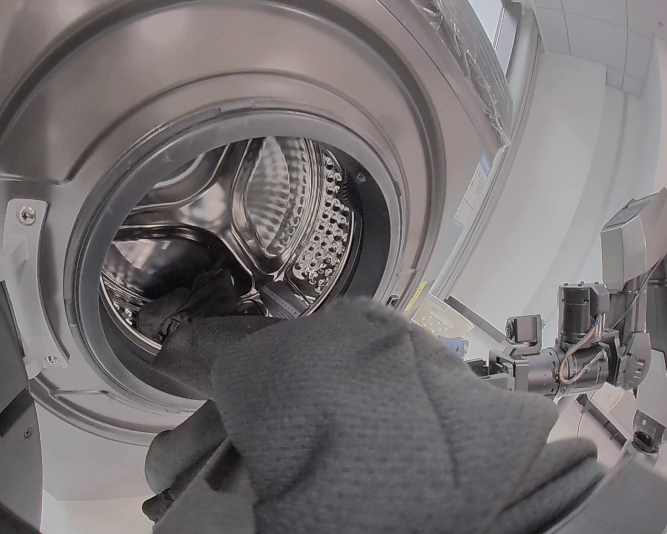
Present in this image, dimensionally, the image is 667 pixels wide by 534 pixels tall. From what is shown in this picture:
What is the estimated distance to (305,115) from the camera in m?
0.139

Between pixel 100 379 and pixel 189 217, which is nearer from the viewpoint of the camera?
pixel 100 379

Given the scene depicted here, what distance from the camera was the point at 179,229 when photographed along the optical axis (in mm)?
378

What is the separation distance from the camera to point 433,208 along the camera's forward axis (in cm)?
29.3

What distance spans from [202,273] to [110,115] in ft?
1.390

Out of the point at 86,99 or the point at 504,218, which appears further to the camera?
the point at 504,218

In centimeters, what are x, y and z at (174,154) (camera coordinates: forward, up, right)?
(10.4, 6.0, -8.0)

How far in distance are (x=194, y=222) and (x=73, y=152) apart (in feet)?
1.102

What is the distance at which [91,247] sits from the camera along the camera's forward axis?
9.4 centimetres

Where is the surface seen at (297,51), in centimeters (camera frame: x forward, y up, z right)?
(12.0, 13.1, -1.6)

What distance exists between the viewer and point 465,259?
217.2 cm

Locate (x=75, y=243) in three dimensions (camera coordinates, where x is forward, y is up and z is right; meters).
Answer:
(0.088, 0.014, -0.138)

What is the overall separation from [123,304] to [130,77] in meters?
0.431

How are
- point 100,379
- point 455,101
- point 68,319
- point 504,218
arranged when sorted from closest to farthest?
point 68,319
point 100,379
point 455,101
point 504,218

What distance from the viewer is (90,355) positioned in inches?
4.58

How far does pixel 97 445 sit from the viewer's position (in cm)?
14.5

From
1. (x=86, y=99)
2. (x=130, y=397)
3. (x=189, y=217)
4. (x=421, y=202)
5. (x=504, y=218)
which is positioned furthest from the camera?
(x=504, y=218)

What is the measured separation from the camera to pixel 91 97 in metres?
0.067

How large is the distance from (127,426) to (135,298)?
287 mm

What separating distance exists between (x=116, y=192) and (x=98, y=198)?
0.011 meters

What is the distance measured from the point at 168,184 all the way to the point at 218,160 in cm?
9.3

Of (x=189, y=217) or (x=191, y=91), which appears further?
(x=189, y=217)

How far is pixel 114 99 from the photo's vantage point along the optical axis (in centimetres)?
7.6
